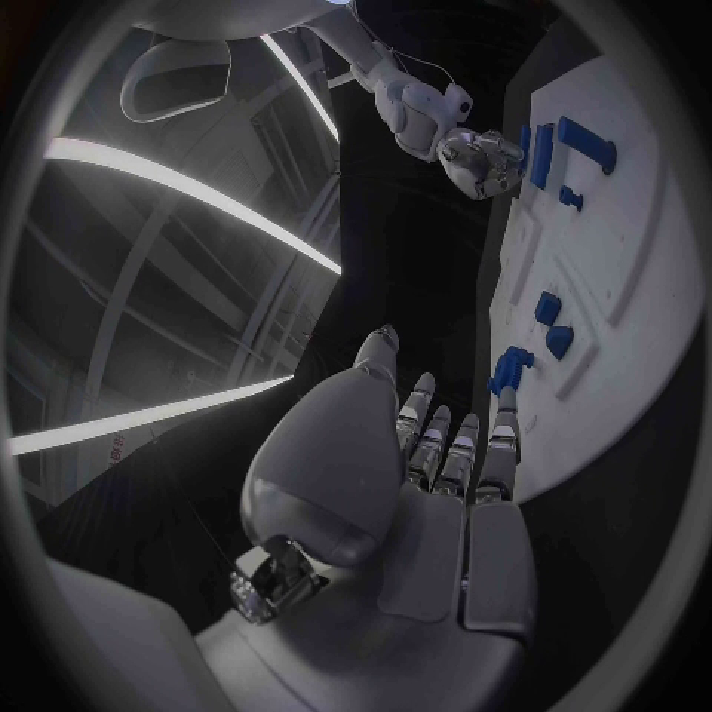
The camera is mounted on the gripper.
Need depth of the spot at pixel [190, 263] from the camera. Reply in plain English.
The depth is 160 centimeters.
